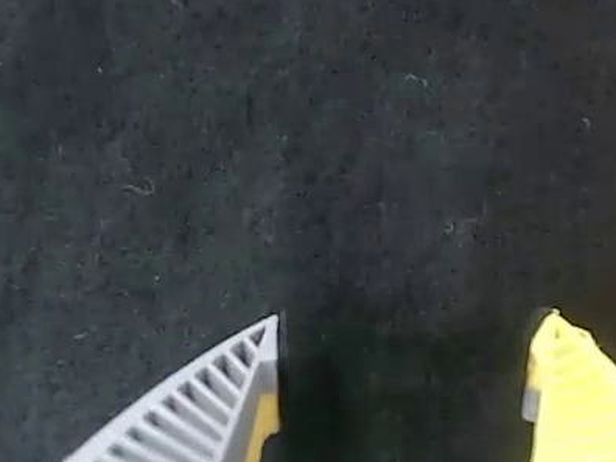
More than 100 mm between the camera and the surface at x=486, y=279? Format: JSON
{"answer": true}
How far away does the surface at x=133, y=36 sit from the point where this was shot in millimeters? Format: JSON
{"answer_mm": 147}
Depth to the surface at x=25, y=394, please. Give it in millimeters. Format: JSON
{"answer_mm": 143}
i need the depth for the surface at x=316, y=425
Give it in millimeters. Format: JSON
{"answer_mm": 138}
